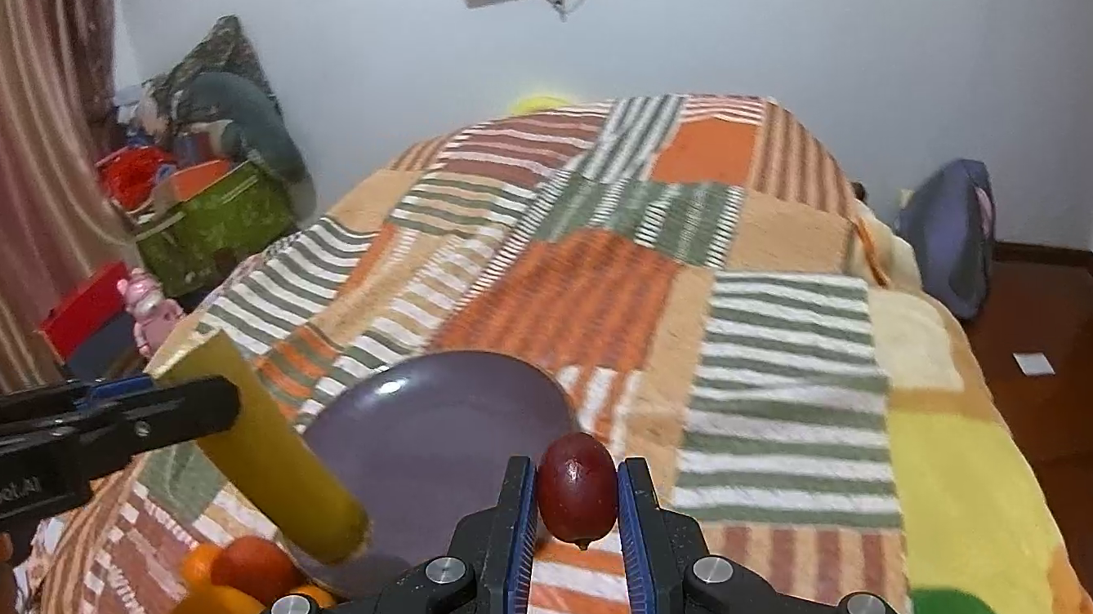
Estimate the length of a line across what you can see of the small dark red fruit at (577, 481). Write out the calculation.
True size ≈ 2.7 cm
Edges: (577, 432), (577, 545)
Size in pixels = 545 - 432 = 113 px
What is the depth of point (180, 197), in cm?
111.0
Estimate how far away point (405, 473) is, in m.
0.289
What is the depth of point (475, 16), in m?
1.154
